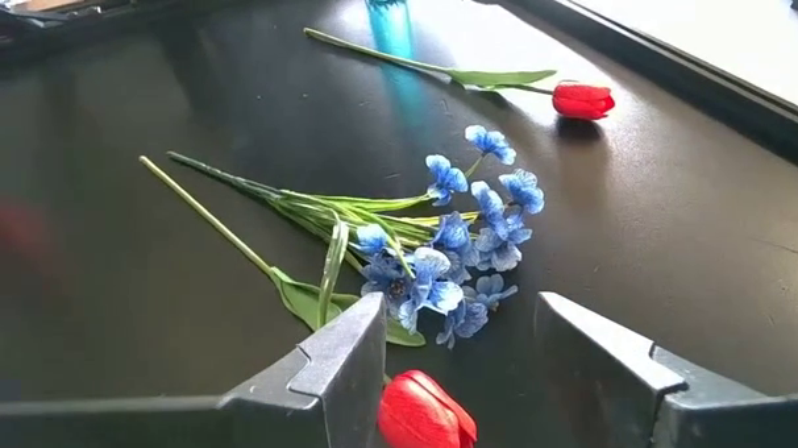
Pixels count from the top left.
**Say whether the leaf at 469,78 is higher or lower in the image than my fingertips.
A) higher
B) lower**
A

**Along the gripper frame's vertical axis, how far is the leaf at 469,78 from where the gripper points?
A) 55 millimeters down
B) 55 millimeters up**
B

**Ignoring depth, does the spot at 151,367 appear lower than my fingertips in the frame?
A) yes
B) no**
A

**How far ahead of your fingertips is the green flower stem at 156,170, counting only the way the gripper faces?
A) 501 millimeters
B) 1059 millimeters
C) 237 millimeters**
C

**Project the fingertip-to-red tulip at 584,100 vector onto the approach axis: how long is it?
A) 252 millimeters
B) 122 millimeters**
A

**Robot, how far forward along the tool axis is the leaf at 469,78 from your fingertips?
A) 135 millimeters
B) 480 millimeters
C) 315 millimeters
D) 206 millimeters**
C

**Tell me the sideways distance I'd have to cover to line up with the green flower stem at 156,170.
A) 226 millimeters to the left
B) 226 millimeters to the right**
A

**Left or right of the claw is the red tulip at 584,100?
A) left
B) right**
B

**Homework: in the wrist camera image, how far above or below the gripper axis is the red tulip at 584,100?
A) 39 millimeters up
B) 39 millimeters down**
A

